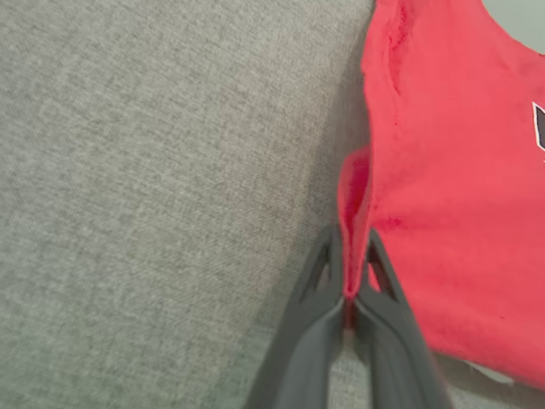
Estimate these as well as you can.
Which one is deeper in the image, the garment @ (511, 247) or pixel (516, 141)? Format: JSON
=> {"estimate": "pixel (516, 141)"}
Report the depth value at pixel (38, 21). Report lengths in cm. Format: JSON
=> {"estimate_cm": 12.4}
